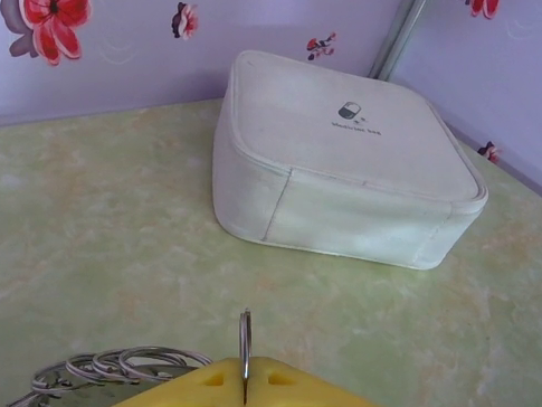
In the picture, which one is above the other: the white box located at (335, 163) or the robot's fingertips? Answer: The white box located at (335, 163)
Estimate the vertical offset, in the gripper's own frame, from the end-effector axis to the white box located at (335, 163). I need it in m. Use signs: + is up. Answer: -0.08
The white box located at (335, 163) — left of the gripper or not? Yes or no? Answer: No
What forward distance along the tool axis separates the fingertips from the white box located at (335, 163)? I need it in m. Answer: 0.29
